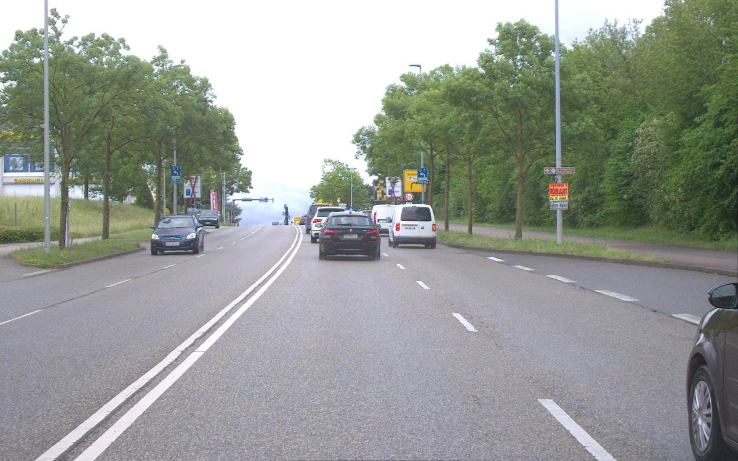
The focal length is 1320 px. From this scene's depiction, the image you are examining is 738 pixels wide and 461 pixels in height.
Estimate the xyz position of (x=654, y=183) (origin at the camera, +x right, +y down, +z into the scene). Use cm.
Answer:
(1196, -176, 5470)

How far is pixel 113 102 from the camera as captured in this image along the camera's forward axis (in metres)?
53.0

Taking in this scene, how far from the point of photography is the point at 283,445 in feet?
27.7

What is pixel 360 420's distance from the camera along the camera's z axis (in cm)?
943

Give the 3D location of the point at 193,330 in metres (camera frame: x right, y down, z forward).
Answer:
(-2.14, 1.28, 16.31)

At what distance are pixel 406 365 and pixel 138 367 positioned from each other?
2.59 m

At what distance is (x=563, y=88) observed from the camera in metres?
46.2

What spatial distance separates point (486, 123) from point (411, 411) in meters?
36.9

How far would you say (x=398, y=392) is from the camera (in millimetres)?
10912

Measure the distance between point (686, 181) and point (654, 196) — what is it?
12.9 meters

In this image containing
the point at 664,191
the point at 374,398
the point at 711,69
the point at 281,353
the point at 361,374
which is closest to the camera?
the point at 374,398

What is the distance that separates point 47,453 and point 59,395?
2.54 meters

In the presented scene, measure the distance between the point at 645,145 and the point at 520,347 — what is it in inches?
1679

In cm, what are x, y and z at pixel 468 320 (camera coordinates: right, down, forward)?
(139, 128, 1793)

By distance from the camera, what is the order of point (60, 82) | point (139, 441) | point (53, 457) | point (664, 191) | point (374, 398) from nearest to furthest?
point (53, 457)
point (139, 441)
point (374, 398)
point (60, 82)
point (664, 191)

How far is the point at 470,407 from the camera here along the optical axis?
33.4ft

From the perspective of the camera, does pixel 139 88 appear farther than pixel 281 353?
Yes

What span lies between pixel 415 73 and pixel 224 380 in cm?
6647

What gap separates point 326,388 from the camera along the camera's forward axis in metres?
11.0

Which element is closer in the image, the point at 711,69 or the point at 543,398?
the point at 543,398

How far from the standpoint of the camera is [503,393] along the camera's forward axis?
1109 cm

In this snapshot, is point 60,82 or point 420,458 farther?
point 60,82

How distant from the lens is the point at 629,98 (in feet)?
194
